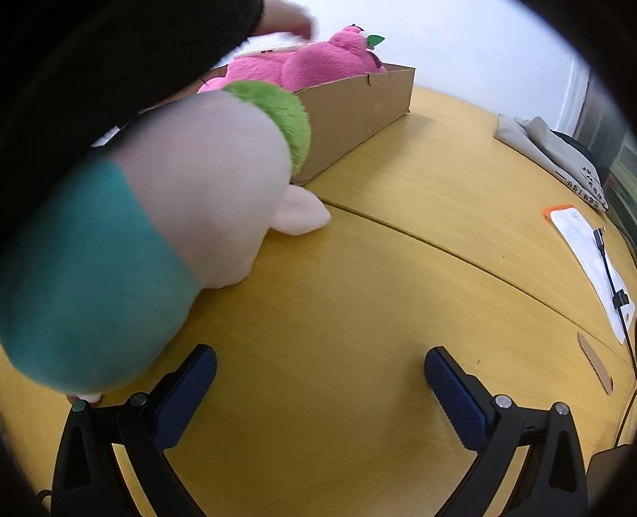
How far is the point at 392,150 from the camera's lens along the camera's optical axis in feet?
0.82

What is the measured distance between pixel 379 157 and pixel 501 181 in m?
0.16

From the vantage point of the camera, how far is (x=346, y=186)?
197 mm

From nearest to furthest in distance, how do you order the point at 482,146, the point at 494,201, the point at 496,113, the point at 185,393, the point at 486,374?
the point at 185,393 → the point at 486,374 → the point at 494,201 → the point at 482,146 → the point at 496,113

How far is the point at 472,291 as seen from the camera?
0.13m

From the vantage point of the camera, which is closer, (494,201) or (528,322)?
(528,322)

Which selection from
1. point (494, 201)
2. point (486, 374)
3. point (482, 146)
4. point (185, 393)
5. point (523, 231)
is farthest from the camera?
point (482, 146)

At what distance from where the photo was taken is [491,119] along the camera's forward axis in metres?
0.48

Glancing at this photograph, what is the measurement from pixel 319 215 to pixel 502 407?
138 millimetres

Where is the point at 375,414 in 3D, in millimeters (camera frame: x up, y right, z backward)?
(-68, 25, -91)

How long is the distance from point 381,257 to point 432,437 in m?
0.11

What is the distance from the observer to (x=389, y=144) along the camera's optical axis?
0.26 metres

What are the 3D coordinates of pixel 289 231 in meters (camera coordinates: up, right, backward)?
(0.016, -0.017, -0.146)

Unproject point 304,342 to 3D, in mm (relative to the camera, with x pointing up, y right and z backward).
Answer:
(-40, -7, -114)

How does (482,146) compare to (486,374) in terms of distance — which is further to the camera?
(482,146)

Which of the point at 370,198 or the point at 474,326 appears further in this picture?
the point at 370,198

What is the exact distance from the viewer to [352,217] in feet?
0.56

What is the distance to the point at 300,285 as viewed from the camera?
13.5cm

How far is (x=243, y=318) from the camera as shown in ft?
0.40

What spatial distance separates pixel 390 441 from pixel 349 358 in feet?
0.15

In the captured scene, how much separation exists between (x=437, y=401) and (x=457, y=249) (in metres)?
0.10

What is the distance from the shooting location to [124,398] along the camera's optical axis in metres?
0.09

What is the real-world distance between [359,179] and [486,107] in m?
0.77
